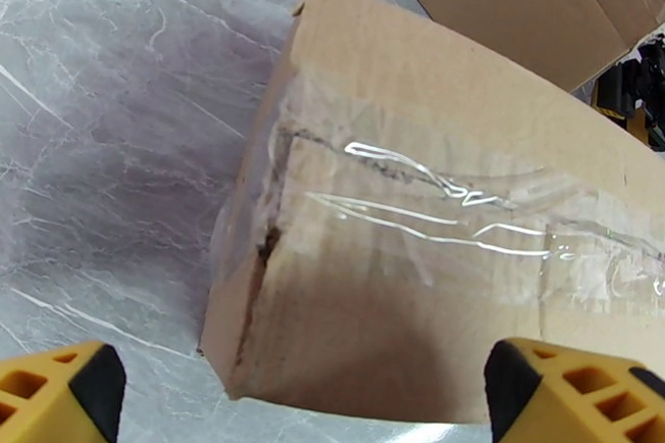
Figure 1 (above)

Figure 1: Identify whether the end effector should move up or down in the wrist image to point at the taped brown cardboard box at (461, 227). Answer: up
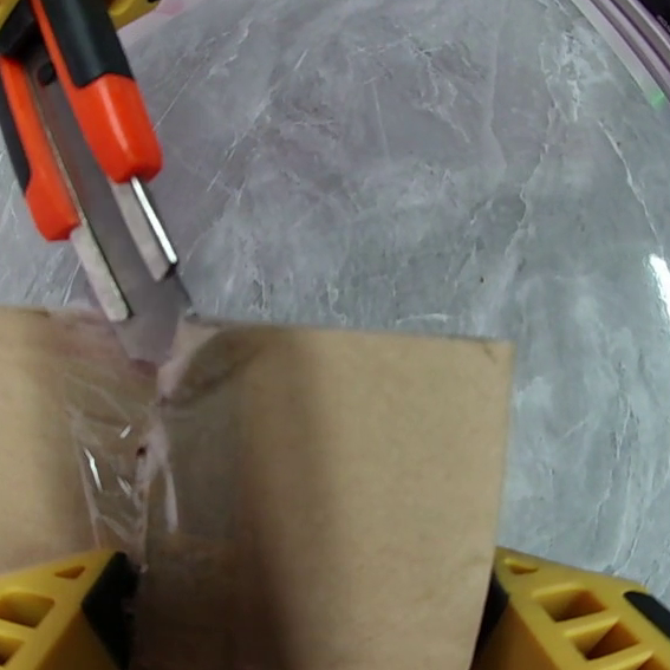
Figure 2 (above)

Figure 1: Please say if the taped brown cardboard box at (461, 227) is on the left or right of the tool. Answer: right
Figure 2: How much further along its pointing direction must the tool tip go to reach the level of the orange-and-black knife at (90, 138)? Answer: ~2.7 cm
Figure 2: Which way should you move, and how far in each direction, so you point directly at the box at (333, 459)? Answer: right by 0.3 cm; up by 3.5 cm
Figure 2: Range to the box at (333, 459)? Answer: ~7.1 cm
